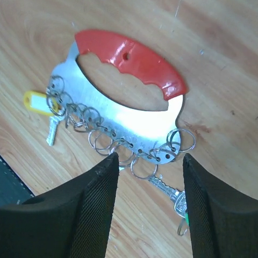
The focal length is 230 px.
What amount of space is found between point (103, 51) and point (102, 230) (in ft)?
0.518

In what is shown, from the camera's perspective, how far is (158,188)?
21.1 centimetres

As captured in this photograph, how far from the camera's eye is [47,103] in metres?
0.257

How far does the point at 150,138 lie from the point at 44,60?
5.61 inches

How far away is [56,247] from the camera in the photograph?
0.203 ft

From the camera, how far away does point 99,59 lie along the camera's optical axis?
0.214 metres

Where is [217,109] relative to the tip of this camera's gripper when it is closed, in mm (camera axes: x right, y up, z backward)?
(54, 33, -23)

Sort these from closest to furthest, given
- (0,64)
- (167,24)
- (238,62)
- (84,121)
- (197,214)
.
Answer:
1. (197,214)
2. (238,62)
3. (167,24)
4. (84,121)
5. (0,64)

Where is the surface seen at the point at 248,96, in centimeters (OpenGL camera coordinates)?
(8.7, 2.4, -15.8)

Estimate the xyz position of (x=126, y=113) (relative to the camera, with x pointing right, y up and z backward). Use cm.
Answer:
(-0.2, 1.4, -21.2)

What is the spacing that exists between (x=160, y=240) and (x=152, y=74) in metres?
0.154

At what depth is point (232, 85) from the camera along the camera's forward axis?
0.534ft

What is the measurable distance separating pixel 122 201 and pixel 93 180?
14.6cm

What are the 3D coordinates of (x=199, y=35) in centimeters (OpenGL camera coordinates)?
(5.4, 7.1, -16.9)

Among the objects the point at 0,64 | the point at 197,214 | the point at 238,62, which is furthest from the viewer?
the point at 0,64

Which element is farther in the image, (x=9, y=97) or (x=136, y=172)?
(x=9, y=97)

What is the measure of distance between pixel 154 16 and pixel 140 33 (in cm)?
1.8

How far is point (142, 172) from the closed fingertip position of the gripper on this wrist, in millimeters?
72

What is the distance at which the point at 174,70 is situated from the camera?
7.16 inches

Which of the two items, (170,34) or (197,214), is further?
(170,34)

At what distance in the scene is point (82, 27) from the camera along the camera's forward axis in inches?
8.73

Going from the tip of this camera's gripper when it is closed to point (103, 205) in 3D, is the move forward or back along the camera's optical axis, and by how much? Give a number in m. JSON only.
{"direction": "back", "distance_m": 0.048}

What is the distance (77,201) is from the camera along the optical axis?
2.99 inches

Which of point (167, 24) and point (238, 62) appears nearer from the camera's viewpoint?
point (238, 62)

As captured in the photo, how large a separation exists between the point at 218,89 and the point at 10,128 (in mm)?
250

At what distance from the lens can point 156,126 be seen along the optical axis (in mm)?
199

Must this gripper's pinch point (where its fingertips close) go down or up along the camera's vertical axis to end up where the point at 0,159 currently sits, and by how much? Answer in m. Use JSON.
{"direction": "down", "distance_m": 0.022}
